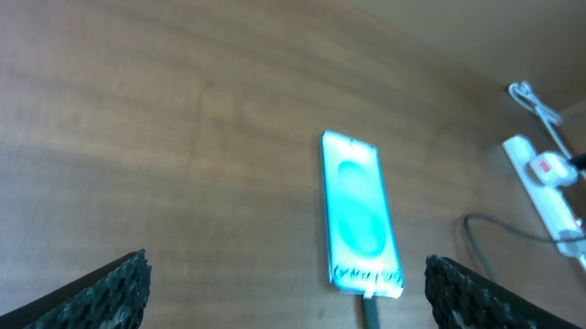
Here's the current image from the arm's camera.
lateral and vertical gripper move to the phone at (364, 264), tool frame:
right by 5.8 cm, down by 10.4 cm
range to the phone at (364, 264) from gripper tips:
16.1 cm
